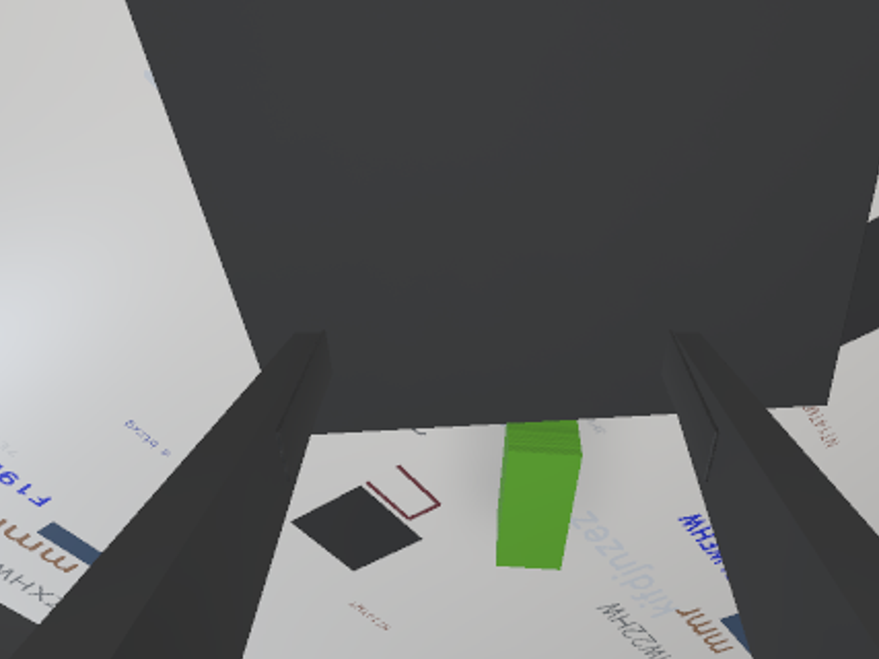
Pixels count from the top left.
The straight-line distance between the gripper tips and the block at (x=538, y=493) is 162 mm.
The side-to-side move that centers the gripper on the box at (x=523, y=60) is 7 mm right.
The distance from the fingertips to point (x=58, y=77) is 209 mm.
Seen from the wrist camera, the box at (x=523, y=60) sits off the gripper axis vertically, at 66 mm up.
